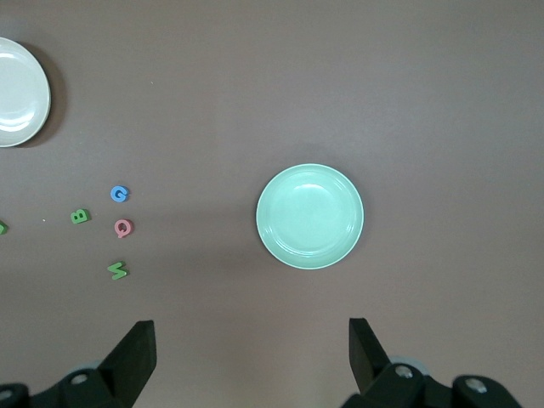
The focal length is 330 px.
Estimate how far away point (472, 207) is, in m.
0.61
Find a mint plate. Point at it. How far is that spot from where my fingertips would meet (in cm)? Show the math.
Where the fingertips would meet: at (252, 325), depth ≈ 16.4 cm
Mint plate: at (309, 216), depth ≈ 62.7 cm
Ahead = object depth - fingertip depth = 62.7 - 16.4 = 46.3 cm
Right of the fingertips ≈ 7.9 cm
Down from the fingertips ≈ -3.9 cm
Straight-line distance = sqrt(ahead^2 + right^2 + down^2) = sqrt(46.3^2 + 7.9^2 + (-3.9)^2) = 47.1 cm
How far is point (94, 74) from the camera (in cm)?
61.4
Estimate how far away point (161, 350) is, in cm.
67.8
